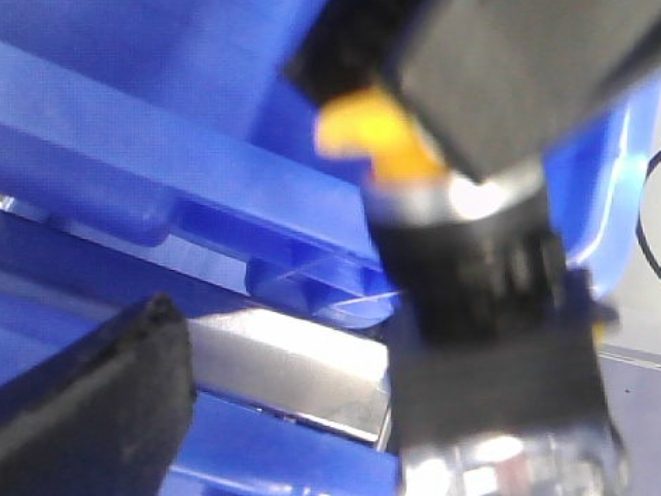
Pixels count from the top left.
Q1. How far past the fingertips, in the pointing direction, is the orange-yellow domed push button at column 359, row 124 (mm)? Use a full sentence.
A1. Depth-wise, along the approach, the orange-yellow domed push button at column 359, row 124 lies in front of the fingers by 7 mm.

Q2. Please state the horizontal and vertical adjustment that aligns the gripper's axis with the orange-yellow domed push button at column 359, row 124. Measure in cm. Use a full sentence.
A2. In the gripper's own frame, pointing the fingers straight at the orange-yellow domed push button at column 359, row 124 calls for a shift of 1 cm to the left and 4 cm up.

